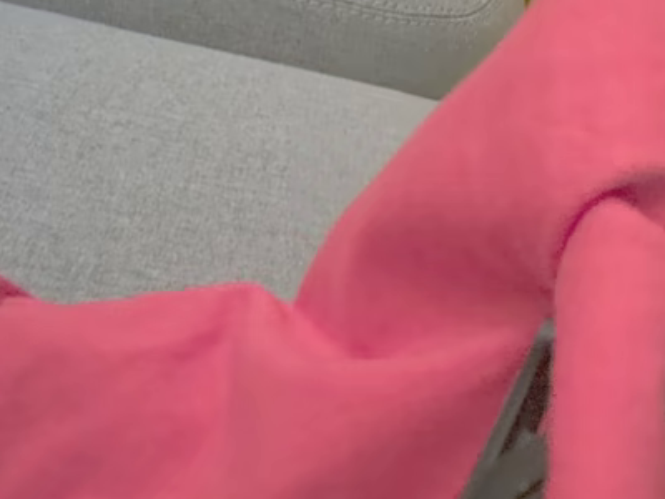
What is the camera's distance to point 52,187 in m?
0.265

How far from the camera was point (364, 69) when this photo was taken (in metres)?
0.461

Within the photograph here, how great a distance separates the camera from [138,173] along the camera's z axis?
10.86 inches

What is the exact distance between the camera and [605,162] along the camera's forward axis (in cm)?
8.7

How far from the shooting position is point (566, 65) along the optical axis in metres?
0.099

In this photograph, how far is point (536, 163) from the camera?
94 millimetres

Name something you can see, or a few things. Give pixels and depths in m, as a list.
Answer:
- garment (130, 498): 0.167 m

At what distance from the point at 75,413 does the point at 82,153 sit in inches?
4.75

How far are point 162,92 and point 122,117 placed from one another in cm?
2.3

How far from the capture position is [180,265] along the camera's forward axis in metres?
0.250

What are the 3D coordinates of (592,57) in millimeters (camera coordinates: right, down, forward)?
(31, -24, 97)

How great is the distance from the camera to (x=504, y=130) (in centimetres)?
10.2

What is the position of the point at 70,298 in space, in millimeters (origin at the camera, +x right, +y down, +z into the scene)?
(-62, 12, 235)
